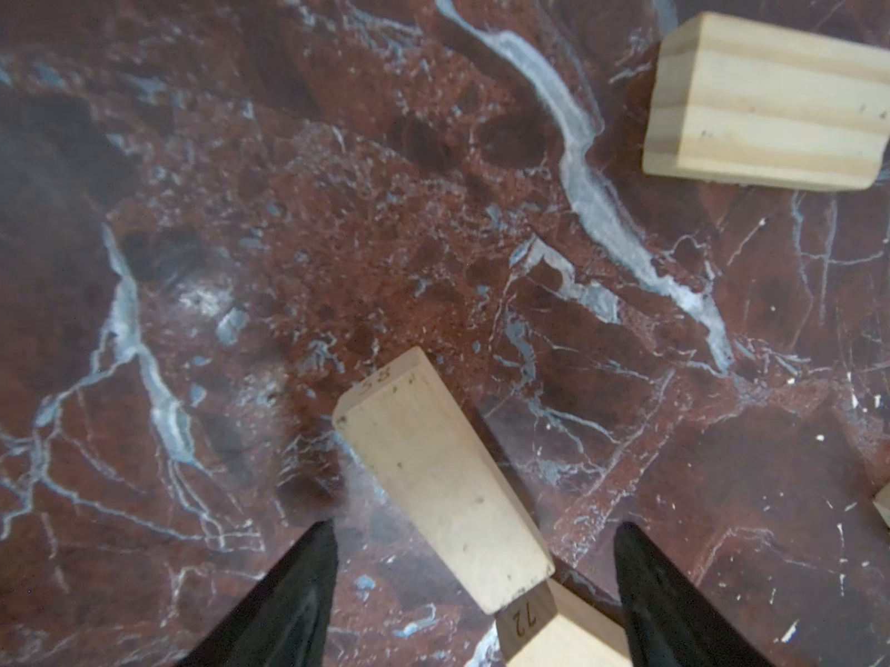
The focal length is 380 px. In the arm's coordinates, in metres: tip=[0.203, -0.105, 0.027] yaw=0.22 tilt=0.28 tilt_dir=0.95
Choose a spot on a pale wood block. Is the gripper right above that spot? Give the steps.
Pale wood block: pixel (553, 631)
Going straight down, the gripper lands at: (468, 522)
Gap right in the image: about 0.027 m
Gap up in the image: about -0.044 m
Image right, in the arm's axes = (cos(yaw), sin(yaw)) = (cos(0.22), sin(0.22)) = (0.976, 0.218)
Image up, in the arm's axes = (-sin(yaw), cos(yaw)) = (-0.218, 0.976)
Move = gap right * image right + gap up * image up = 0.027 * (0.976, 0.218) + (-0.044) * (-0.218, 0.976) = (0.036, -0.037) m
New position = tip + move = (0.203, -0.105) + (0.036, -0.037) = (0.239, -0.142) m
Length of the move = sqrt(0.036^2 + (-0.037)^2) = 0.052 m
Lined up (within 0.02 m)? 0.052 >= 0.02, so no
